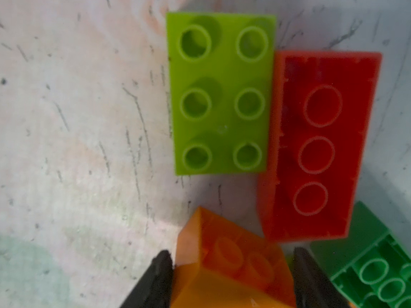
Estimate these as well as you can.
Prompt: The green upturned brick located at (381, 271), left or right of the fingertips, and how much? Tell me briefly.
Response: Roughly 66 millimeters to the right.

Prompt: How big is the sideways gap from the hand to the lime six-stud brick located at (221, 93), and which way? Tell me briefly.
Response: Should be 2 millimeters to the left.

Prompt: How far should I advance the hand so its fingertips are level with the lime six-stud brick located at (221, 93)? Tell me briefly.
Response: 7 millimeters ahead.

